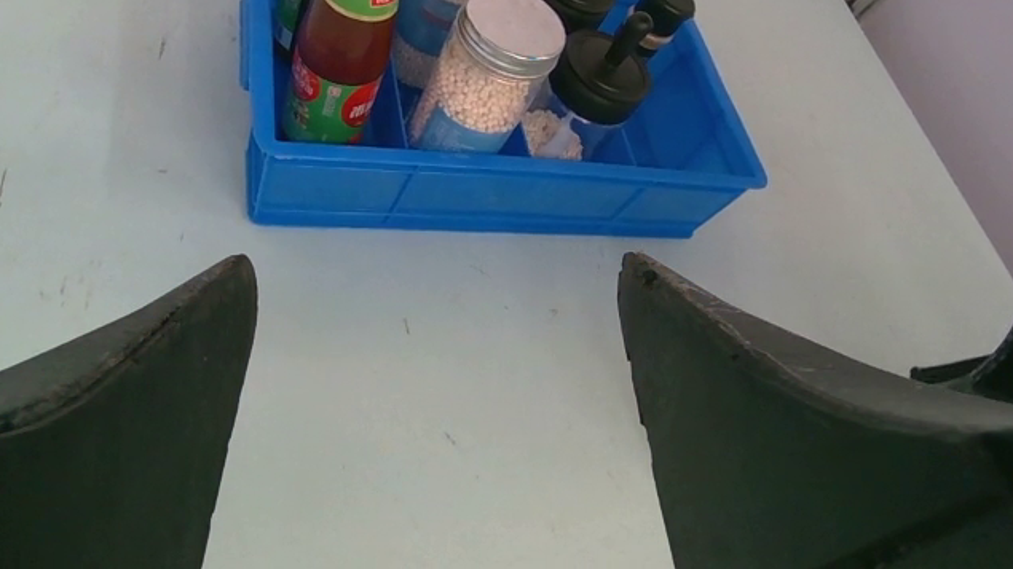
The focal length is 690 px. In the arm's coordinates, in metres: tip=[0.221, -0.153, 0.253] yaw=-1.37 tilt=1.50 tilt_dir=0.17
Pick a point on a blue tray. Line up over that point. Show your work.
Blue tray: pixel (691, 139)
Where the gripper would land: (269, 493)
Offset right in the picture ≈ 0.280 m
Offset up in the picture ≈ 0.266 m
Picture right, in the arm's axes = (cos(yaw), sin(yaw)) = (cos(-1.37), sin(-1.37)) = (0.199, -0.980)
Picture up, in the arm's axes = (-sin(yaw), cos(yaw)) = (0.980, 0.199)
Move = offset right × picture right + offset up × picture up = 0.280 × (0.199, -0.980) + 0.266 × (0.980, 0.199) = (0.316, -0.221) m
Goal = tip + move = (0.221, -0.153) + (0.316, -0.221) = (0.537, -0.374) m
Distance to move = √(0.316² + (-0.221)²) = 0.386 m
Already lined up (within 0.02 m)? 0.386 ≥ 0.02, so no
